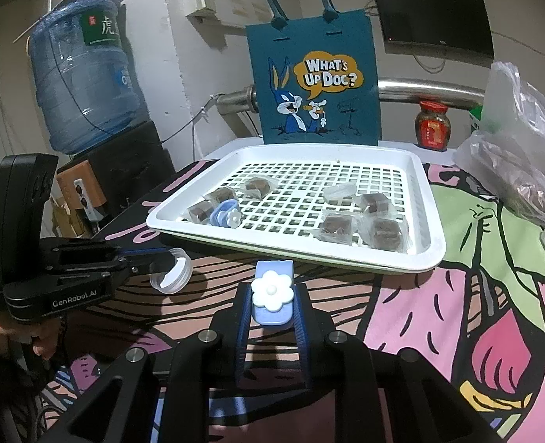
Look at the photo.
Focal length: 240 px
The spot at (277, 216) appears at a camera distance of 27.0 centimetres.
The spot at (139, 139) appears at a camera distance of 50.4 centimetres.
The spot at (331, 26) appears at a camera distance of 34.8 centimetres.
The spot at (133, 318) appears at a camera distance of 18.8 centimetres.
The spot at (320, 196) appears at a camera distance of 29.4 centimetres.
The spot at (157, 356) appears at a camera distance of 6.8 centimetres.
